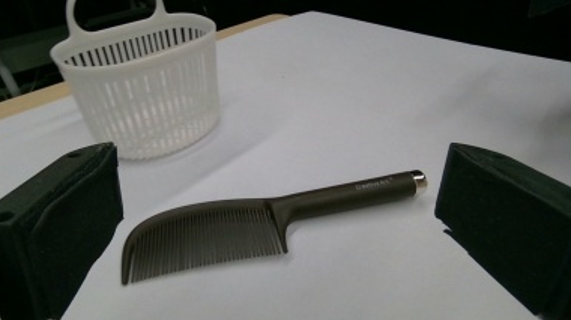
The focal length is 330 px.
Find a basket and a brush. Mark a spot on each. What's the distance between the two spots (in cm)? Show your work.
Basket: at (138, 71), depth ≈ 23.7 cm
Brush: at (203, 233), depth ≈ 22.2 cm
Offset across the image ≈ 12.5 cm
Depth offset = 23.7 - 22.2 = 1.5 cm
Distance = √(offset across the image² + depth offset²) = √(12.5² + 1.5²) = 12.6 cm
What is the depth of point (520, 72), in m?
0.421
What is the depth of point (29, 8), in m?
1.552
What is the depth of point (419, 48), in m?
0.493
